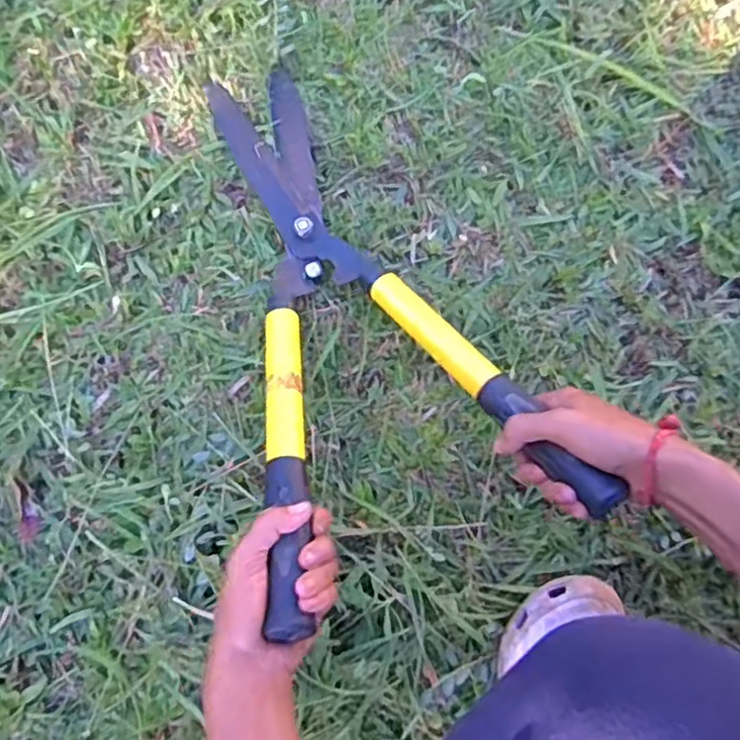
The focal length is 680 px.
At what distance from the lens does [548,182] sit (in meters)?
0.659

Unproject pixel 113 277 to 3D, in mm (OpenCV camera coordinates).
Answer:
(-238, -86, 630)

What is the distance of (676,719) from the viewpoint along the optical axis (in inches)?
6.65

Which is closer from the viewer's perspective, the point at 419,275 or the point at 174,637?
the point at 174,637

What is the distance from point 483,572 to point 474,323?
0.220 metres

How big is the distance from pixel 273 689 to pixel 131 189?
0.468 meters

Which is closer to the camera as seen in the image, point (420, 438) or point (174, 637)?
point (174, 637)

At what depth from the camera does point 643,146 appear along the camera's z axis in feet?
2.197

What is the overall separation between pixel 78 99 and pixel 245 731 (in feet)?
1.963

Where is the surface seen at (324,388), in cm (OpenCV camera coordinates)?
(-4.0, 1.6, 59.9)

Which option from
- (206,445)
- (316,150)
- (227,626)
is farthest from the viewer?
(316,150)

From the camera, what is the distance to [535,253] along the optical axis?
2.108ft

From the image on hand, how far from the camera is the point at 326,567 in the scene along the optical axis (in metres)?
0.442

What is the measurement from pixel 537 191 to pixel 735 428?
11.13 inches

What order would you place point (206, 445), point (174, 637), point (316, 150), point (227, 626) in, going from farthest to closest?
1. point (316, 150)
2. point (206, 445)
3. point (174, 637)
4. point (227, 626)

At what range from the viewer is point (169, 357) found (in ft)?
2.009

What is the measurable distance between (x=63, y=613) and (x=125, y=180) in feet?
1.294

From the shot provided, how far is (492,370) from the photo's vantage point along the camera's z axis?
1.700 ft

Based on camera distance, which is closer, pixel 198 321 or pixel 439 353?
pixel 439 353

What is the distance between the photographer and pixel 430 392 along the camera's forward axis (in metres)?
0.605

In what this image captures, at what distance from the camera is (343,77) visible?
2.242ft

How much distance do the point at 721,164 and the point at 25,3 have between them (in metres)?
0.725

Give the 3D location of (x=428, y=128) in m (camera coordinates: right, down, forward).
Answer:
(0.058, -0.240, 0.672)
